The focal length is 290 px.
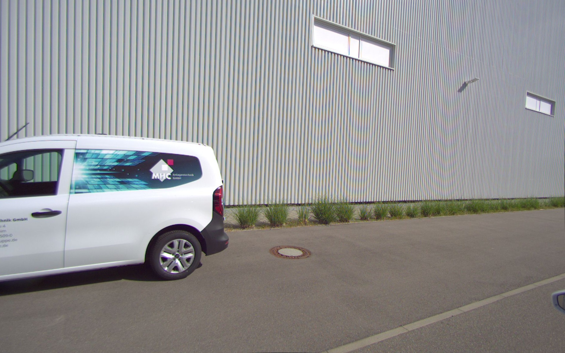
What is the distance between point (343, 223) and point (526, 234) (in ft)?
16.2

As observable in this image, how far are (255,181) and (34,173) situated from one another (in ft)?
22.1

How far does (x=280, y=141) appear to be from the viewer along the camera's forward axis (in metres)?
9.93

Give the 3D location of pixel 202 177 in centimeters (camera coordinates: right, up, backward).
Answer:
(-114, 1, -403)

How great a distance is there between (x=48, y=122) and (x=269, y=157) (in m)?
5.85

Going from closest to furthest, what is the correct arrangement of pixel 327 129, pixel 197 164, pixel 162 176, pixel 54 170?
pixel 54 170 → pixel 162 176 → pixel 197 164 → pixel 327 129

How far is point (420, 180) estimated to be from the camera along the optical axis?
1374 cm

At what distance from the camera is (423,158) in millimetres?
13765

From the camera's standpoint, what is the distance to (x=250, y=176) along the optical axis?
9.48 meters

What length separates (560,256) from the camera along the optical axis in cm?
594

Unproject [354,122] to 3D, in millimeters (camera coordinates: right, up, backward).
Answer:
(2760, 2149, -11481)

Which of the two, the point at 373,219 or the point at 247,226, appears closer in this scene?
the point at 247,226

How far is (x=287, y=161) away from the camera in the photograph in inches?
399

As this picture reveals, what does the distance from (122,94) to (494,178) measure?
19297mm

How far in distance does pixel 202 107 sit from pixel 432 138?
11.0 metres

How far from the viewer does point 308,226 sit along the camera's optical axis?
714 cm

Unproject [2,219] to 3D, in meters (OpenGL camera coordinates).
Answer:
(-2.84, -0.40, -2.92)

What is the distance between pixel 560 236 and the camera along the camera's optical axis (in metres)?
7.87

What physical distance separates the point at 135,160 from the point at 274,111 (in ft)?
21.6

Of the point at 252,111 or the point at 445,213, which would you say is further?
the point at 445,213

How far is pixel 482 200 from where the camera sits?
11943 mm

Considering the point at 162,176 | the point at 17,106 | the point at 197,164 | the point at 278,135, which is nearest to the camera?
the point at 162,176

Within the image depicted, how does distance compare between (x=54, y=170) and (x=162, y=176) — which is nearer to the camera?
(x=54, y=170)
